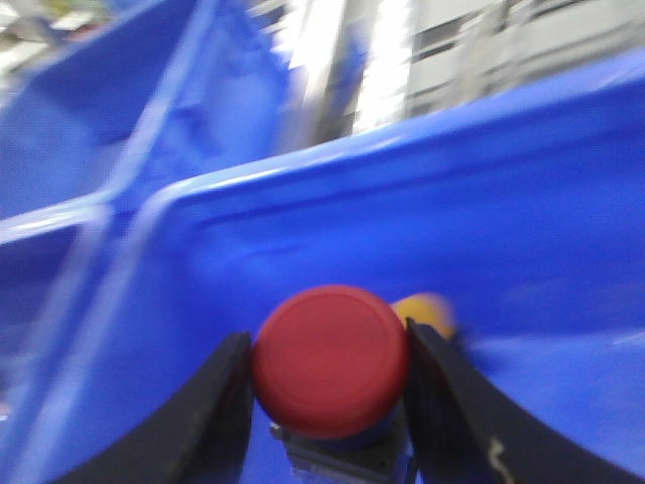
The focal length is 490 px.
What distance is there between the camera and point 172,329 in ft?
1.080

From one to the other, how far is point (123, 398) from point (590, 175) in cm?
28.3

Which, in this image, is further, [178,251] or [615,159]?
[178,251]

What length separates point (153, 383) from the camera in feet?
1.020

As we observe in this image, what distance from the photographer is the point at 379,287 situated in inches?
14.08

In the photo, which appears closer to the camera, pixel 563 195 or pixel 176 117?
pixel 563 195

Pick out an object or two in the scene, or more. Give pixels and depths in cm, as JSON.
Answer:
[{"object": "yellow button", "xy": [430, 309], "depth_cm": 30.5}, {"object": "red button", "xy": [330, 347], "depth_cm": 10.7}, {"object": "blue crate", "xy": [523, 182], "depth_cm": 25.9}]

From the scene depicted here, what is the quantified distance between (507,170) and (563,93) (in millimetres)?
48

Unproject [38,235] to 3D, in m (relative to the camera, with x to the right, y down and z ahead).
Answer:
(-0.243, 0.003, 0.420)

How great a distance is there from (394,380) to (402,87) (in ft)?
1.611

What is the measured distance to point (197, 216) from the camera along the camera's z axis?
346 millimetres

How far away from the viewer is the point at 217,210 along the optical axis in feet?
1.112

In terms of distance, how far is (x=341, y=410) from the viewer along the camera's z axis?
99 mm

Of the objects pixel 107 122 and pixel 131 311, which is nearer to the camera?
pixel 131 311

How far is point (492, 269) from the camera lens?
31.8 cm

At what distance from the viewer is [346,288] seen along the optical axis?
11.7 centimetres

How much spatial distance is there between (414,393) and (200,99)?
41.5cm

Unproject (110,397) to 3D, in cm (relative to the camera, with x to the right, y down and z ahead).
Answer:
(-12.3, 9.5, 28.4)
